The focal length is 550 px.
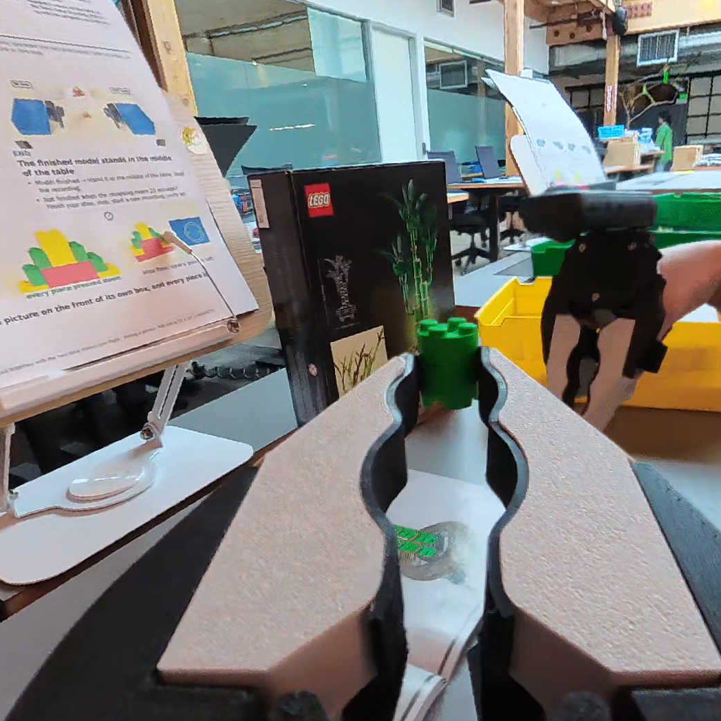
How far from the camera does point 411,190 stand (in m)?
0.546

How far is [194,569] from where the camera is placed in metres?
0.079

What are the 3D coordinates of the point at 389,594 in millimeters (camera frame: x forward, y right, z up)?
(71, 4, -31)

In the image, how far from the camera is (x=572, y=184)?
4.705 feet

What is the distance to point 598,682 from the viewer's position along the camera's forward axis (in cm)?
5.7

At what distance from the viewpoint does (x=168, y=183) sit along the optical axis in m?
0.527

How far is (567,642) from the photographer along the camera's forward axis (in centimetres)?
6.0

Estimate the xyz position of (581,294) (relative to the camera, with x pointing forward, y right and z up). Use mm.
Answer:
(398, 168, 49)

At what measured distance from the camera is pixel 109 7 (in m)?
0.538

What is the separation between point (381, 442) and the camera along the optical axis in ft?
0.328

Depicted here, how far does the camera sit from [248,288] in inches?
21.82

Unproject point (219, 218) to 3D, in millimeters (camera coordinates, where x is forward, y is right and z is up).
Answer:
(557, -122, 128)
